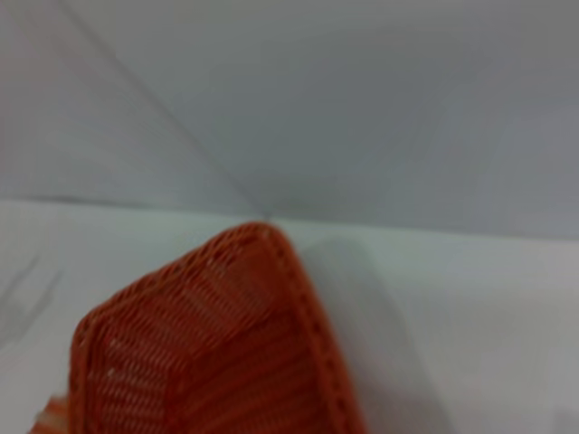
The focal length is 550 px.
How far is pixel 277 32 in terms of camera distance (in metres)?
0.298

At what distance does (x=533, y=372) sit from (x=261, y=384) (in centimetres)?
19.6

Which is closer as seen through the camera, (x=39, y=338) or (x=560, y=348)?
(x=560, y=348)

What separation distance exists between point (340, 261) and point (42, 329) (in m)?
0.342

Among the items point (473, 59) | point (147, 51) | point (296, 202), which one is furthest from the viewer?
point (296, 202)

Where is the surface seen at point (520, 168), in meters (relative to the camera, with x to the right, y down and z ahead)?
(0.137, -0.030, 0.337)

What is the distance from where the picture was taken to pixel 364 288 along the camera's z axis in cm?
44.9

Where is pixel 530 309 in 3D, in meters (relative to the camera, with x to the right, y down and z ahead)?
(0.162, 0.063, 0.381)

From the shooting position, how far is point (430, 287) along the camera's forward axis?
42.4cm

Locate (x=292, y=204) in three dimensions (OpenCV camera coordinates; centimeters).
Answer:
(-0.3, -1.2, 49.7)

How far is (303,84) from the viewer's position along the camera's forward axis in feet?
1.083

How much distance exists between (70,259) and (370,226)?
14.50 inches

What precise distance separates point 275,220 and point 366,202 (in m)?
0.124

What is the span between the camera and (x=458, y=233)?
43.7 centimetres

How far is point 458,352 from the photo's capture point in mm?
387

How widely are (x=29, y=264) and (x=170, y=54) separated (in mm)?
441

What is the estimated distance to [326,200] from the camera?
0.465 m

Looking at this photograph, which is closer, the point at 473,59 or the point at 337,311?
the point at 473,59

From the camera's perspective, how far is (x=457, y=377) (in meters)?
0.378

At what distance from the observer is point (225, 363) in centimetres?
45.5

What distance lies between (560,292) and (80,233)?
0.523 metres

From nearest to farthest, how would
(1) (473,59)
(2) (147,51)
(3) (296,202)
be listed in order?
(1) (473,59), (2) (147,51), (3) (296,202)
